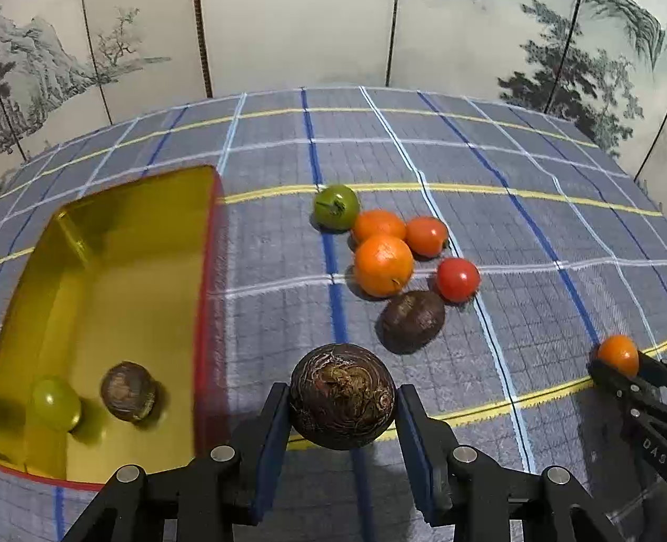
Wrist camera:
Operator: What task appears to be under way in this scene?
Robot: The grippers appear to be picking up small fruits and sorting them into the open container.
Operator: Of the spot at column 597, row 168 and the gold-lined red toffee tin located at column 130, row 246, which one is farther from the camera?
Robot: the spot at column 597, row 168
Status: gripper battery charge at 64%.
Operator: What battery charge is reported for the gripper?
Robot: The reported gripper battery charge is 64%.
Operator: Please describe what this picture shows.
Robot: A black gripper holds a round dark brown object above a table with a striped cloth, where small fruits lie beside an open container with a gold-coloured interior, while another gripper is partly visible at the right.
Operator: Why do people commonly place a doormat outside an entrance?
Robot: People use a doormat so that visitors can wipe dirt from their shoes before entering.
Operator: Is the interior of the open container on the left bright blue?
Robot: No, it is gold-coloured.
